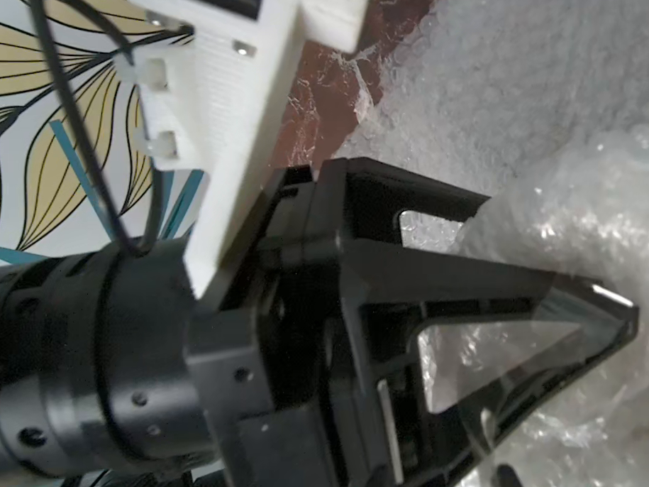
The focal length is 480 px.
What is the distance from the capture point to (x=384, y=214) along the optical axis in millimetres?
162

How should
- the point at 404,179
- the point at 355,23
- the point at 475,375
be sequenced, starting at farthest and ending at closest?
1. the point at 404,179
2. the point at 475,375
3. the point at 355,23

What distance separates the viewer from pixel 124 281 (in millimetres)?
140

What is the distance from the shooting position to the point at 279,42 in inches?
4.01

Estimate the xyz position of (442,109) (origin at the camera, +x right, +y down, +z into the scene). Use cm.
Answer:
(6.8, -7.1, 26.2)

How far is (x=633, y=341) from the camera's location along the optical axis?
0.358 feet

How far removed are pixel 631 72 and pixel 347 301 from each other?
15.5 centimetres

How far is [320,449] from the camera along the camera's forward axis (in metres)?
0.107

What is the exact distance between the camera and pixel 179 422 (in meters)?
0.131

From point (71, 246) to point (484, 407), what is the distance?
0.570 metres

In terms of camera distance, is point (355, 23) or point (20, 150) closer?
point (355, 23)

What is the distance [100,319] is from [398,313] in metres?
0.075

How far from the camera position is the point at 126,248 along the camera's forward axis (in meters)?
0.149

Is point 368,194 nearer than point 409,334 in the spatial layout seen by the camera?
No

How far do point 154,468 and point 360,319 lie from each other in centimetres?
7.7

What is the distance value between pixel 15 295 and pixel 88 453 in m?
0.042

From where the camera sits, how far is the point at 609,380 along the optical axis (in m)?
0.115

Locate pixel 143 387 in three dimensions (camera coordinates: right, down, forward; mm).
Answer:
(-41, 32, 130)

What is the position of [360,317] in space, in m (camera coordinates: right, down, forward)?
(0.008, 0.014, 0.100)

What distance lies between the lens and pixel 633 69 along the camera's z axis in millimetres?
166

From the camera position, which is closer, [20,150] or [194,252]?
[194,252]

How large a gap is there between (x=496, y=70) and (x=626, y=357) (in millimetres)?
160

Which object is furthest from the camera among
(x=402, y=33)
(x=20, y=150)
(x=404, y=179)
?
(x=20, y=150)
